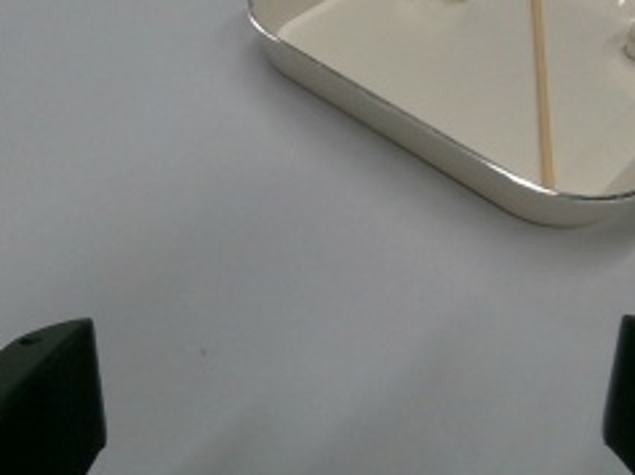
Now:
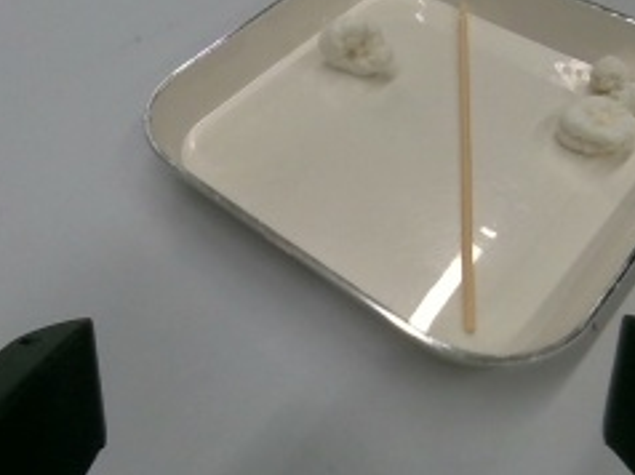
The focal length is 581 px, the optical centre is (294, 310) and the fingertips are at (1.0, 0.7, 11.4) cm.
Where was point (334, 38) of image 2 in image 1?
out of view
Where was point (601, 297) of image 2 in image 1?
out of view
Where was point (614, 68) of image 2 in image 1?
out of view
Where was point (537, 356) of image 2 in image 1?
[614, 199]
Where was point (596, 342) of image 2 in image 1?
out of view
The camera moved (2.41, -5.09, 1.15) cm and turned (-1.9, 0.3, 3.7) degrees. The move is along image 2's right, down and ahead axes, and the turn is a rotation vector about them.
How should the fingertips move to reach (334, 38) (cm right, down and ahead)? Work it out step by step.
In image 1: out of view, so can't triangulate
Estimated depth ≈ 21.0 cm
Right of the camera = (x - centre x) * depth / focal length = (334 - 294) * 21.0 / 581 = 1.4 cm
Down from the camera = (y - centre y) * depth / focal length = (38 - 310) * 21.0 / 581 = -9.8 cm
From the fingertips = (right, down, depth) - fingertips = (1.4, -9.8, 21.0) - (1.0, 0.7, 11.4) = (0.4, -10.5, 9.6) cm
Would the fingertips close on that exact spot? no
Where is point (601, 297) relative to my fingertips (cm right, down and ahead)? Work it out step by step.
In image 1: out of view, so can't triangulate
Estimated depth ≈ 14.6 cm
Right of the camera = (x - centre x) * depth / focal length = (601 - 294) * 14.6 / 581 = 7.7 cm
Down from the camera = (y - centre y) * depth / focal length = (297 - 310) * 14.6 / 581 = -0.3 cm
From the fingertips = (right, down, depth) - fingertips = (7.7, -0.3, 14.6) - (1.0, 0.7, 11.4) = (6.7, -1.0, 3.2) cm
Would the fingertips close on that exact spot? no
